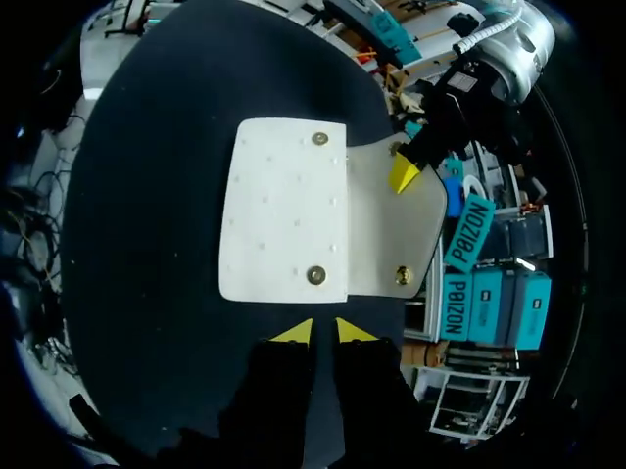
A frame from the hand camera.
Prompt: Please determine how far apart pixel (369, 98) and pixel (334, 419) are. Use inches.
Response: The estimated distance from pixel (334, 419) to pixel (369, 98) is 33 inches.

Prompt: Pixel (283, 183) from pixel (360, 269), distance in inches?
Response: The straight-line distance between pixel (283, 183) and pixel (360, 269) is 5 inches.

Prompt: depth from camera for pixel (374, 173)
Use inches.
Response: The photo places pixel (374, 173) at a depth of 9 inches.

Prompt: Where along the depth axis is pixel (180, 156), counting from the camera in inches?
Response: The distance from the camera to pixel (180, 156) is 8 inches.

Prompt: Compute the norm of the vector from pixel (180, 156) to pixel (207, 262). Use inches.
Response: As the crow flies, pixel (180, 156) to pixel (207, 262) is 5 inches.

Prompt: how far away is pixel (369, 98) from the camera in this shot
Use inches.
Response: From where the picture was taken, pixel (369, 98) is about 20 inches away.

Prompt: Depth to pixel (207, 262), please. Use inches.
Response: The camera sees pixel (207, 262) at a depth of 9 inches.

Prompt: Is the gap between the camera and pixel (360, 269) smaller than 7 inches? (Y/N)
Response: N

